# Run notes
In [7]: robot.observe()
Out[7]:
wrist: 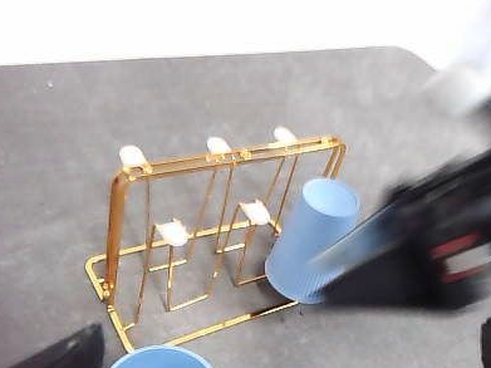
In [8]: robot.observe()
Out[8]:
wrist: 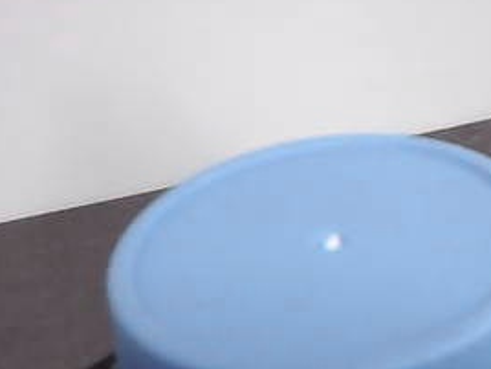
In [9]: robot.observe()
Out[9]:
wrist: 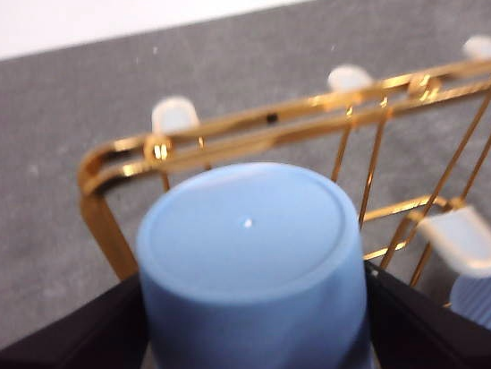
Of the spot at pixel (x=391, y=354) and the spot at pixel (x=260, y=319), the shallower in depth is the spot at pixel (x=260, y=319).
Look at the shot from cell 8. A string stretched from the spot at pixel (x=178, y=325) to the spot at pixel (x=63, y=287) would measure 22 inches.
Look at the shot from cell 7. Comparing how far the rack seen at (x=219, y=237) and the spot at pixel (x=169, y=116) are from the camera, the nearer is the rack seen at (x=219, y=237).
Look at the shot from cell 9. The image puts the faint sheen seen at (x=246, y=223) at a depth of 4 inches.
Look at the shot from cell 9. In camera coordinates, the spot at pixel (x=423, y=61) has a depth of 18 inches.
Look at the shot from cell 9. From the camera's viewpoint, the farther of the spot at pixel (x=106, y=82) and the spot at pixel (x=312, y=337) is the spot at pixel (x=106, y=82).
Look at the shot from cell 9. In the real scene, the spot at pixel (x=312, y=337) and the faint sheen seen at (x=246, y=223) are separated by 1 inch, point to point.
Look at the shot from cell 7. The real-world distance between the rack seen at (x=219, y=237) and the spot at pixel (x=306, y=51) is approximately 20 inches.
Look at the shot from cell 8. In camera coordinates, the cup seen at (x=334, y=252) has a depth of 4 inches.
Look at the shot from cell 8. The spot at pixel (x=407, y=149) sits 4 inches from the camera.
